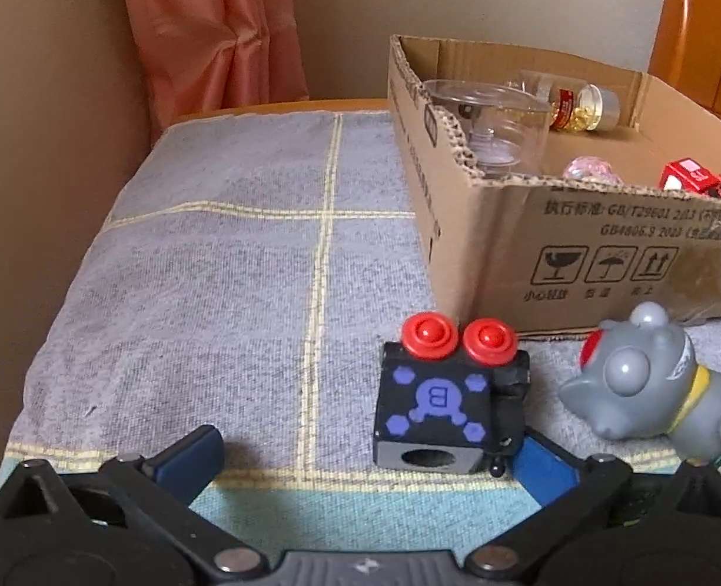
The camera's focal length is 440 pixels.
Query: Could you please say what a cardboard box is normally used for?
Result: Storing or shipping items
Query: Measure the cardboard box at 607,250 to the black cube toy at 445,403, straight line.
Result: 3.3 inches
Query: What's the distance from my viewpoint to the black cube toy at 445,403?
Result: 5.1 inches
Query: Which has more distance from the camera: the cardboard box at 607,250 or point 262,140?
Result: Point 262,140
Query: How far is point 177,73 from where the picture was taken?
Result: 21.4 inches
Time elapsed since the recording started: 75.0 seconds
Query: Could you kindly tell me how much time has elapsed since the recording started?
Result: 75.0 seconds
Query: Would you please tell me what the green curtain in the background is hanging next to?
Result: The curtain is pink, not green; it hangs by the wall
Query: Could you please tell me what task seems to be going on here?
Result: The gripper seems to be picking up or setting down a small black toy beside an open box.
